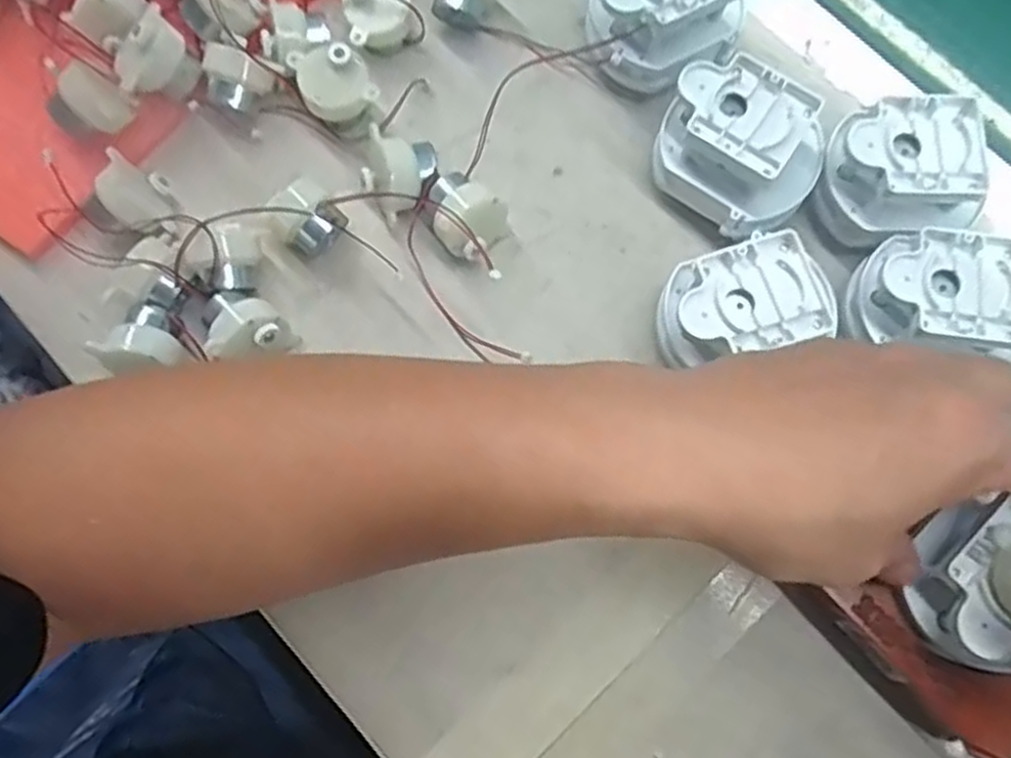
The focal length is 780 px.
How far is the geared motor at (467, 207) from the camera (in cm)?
34.4
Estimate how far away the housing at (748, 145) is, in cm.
34.3
